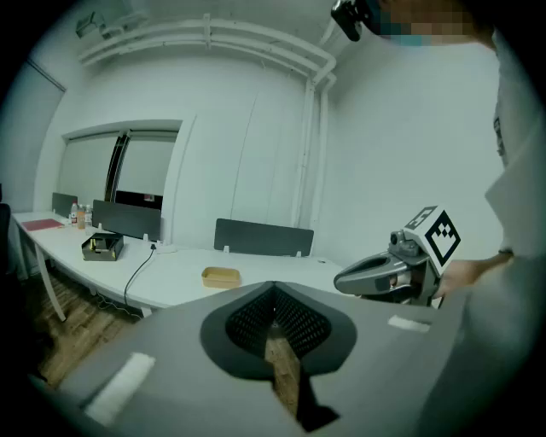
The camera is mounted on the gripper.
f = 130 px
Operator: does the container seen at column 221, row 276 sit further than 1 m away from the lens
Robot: No.
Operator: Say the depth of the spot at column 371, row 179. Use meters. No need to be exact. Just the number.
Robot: 0.83
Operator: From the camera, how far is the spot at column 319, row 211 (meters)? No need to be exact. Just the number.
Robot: 1.14
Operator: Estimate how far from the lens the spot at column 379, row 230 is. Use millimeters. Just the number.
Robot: 734
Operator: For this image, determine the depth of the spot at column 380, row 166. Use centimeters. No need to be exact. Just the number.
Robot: 76
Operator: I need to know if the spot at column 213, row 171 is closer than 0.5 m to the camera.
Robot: No.
